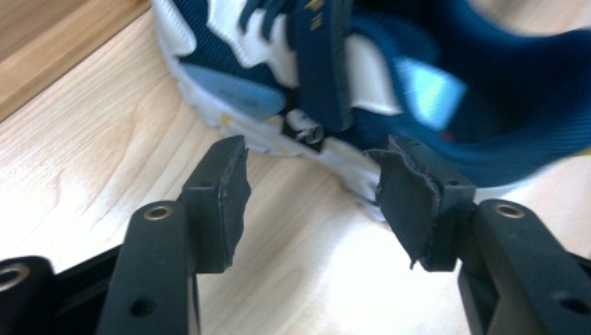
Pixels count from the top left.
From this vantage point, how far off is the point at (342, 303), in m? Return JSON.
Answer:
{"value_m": 0.157}
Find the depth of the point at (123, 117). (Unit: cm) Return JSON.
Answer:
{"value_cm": 17.4}
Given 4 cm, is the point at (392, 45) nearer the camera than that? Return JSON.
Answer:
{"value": false}
